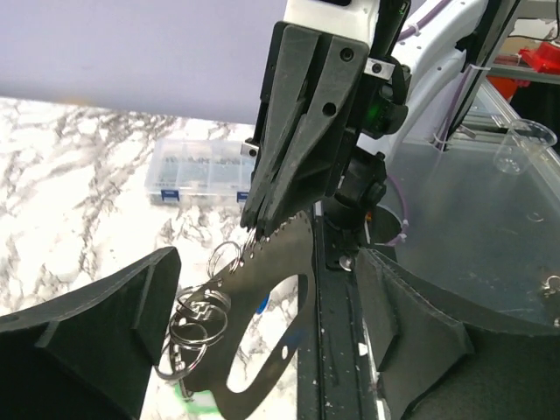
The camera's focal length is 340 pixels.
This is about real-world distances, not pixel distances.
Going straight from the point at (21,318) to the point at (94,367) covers 2cm.
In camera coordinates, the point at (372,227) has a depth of 59cm.
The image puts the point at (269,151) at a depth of 19cm.
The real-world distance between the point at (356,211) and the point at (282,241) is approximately 33cm.
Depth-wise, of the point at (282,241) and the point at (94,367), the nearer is the point at (94,367).
